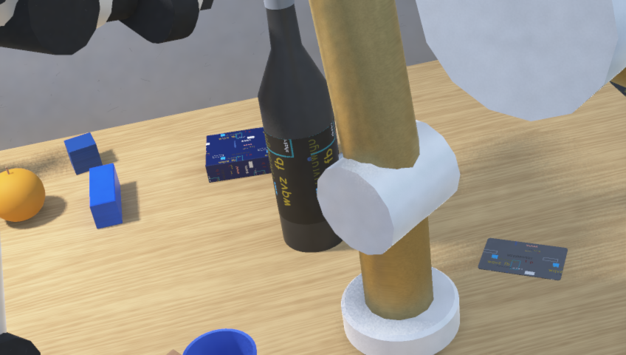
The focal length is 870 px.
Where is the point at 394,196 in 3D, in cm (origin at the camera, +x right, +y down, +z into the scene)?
(6.8, 1.6, 72.7)

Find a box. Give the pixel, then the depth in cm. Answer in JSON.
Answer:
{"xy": [236, 154], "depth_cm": 113.2}

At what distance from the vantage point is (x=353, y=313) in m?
0.84

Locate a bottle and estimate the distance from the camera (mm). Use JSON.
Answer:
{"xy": [297, 131], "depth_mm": 898}

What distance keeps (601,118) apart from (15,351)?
78.0cm

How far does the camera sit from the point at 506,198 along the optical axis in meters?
1.02

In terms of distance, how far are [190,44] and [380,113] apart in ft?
1.98

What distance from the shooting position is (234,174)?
1131mm

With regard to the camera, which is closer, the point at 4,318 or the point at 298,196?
the point at 4,318

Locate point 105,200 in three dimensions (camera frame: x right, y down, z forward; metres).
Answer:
(-0.254, 0.027, 1.065)

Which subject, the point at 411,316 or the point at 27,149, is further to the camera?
the point at 27,149

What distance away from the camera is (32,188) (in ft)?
3.57

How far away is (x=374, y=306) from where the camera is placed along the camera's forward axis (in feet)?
2.73

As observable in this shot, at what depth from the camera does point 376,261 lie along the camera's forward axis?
793 millimetres

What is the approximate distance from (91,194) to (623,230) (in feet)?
2.06

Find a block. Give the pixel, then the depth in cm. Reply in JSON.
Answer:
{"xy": [105, 196], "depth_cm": 107.2}

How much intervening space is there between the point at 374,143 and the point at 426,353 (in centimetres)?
22.4

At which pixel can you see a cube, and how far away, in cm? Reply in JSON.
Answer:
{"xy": [83, 153], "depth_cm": 118.2}

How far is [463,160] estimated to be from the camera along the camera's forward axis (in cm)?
110.3

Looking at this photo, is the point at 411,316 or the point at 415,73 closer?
the point at 411,316

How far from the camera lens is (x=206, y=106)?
4.289 ft
